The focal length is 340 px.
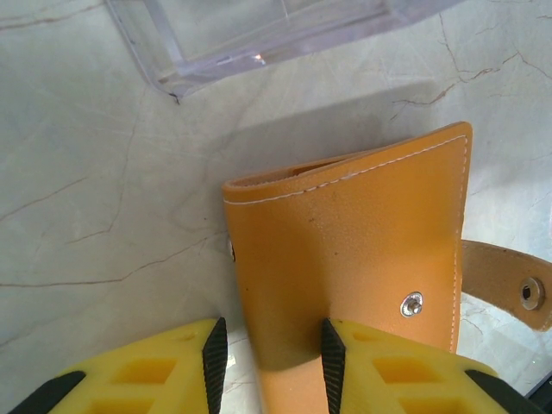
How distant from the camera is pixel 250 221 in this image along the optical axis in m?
0.074

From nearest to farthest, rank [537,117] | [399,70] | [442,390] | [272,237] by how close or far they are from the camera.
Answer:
1. [442,390]
2. [272,237]
3. [399,70]
4. [537,117]

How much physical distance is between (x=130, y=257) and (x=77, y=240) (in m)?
0.011

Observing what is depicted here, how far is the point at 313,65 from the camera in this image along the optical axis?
85mm

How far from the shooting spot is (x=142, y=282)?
7.8 cm

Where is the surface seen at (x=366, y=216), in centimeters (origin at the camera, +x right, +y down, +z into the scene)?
(2.4, 0.2, 8.6)

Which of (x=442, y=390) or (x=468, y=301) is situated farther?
(x=468, y=301)

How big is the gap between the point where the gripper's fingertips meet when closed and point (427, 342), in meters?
0.060

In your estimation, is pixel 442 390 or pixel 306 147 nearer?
pixel 442 390

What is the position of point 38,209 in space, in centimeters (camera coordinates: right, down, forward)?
(-4.4, 0.0, 6.3)

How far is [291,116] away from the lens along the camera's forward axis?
86 mm

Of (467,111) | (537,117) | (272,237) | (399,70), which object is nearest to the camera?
(272,237)

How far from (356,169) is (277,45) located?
0.034 metres

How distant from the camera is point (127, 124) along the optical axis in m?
0.067

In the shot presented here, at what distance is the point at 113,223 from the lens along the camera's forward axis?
0.233 feet

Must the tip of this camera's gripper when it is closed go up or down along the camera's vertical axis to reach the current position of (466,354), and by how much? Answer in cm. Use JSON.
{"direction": "down", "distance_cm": 4.6}

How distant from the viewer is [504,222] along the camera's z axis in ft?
0.535

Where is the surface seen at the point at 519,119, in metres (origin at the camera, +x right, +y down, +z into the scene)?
(0.106, -0.038, 0.143)

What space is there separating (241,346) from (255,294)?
0.089 feet

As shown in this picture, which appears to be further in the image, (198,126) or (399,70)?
(399,70)

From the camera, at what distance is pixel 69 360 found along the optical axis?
2.92 inches

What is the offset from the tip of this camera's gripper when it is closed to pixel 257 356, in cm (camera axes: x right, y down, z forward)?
(-0.4, 0.4, -0.3)

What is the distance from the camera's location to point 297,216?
7.7 cm

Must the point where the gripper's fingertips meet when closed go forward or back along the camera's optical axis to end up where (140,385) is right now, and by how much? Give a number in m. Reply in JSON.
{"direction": "back", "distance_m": 0.035}

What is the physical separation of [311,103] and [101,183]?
2.11 inches

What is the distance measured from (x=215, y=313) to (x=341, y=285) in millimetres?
35

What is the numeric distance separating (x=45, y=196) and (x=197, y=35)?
1.71 inches
